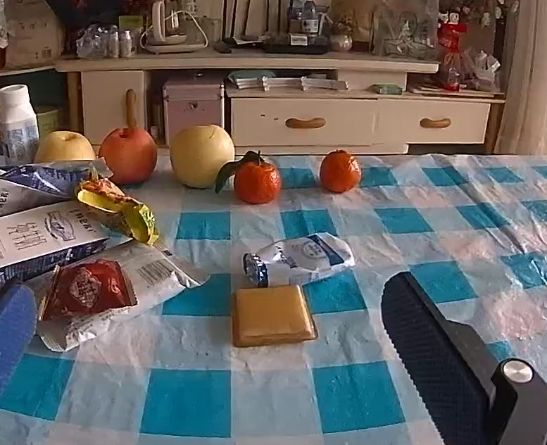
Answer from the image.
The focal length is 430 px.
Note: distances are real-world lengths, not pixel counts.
The spot at pixel column 283, row 24 and the spot at pixel column 368, row 186 sit about 1.375 meters from each other.
The depth of the spot at pixel column 283, row 24 is 1.686 meters.
The spot at pixel column 368, row 186 appears at a camera distance of 0.555 meters.
From the camera's viewpoint, the farther of the spot at pixel column 210, row 47 and the spot at pixel column 431, row 443 is the spot at pixel column 210, row 47.
